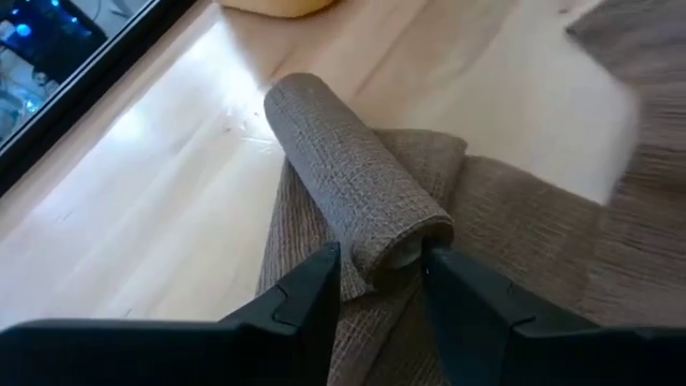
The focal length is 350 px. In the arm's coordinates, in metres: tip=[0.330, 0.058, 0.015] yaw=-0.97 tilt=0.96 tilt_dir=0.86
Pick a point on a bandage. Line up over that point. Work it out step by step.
Bandage: at (354, 176)
Spot straight below the gripper: (377, 256)
Gap right in the image ≈ -0.005 m
Gap up in the image ≈ 0.028 m
Image right, in the arm's axes = (cos(yaw), sin(yaw)) = (cos(-0.97), sin(-0.97)) = (0.565, -0.825)
Image up, in the arm's axes = (-sin(yaw), cos(yaw)) = (0.825, 0.565)
Move = gap right × image right + gap up × image up = -0.005 × (0.565, -0.825) + 0.028 × (0.825, 0.565) = (0.020, 0.020) m
New position = tip + move = (0.330, 0.058) + (0.020, 0.020) = (0.350, 0.078) m
Distance to move = √(0.020² + 0.020²) = 0.028 m
Lined up before moving (within 0.02 m)? 0.028 ≥ 0.02, so no
